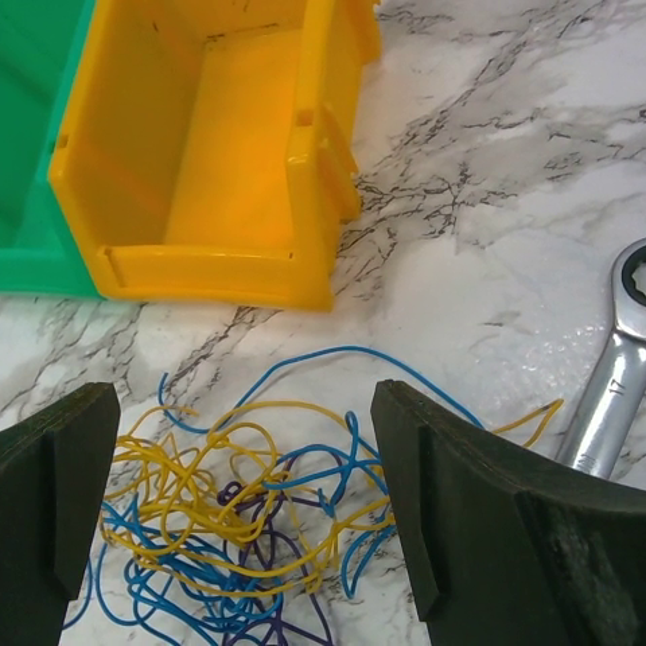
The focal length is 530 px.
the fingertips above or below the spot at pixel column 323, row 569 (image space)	Above.
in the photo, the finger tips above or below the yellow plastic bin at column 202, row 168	Below.
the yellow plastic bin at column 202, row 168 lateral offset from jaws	Left 3 cm.
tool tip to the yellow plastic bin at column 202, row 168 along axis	18 cm.
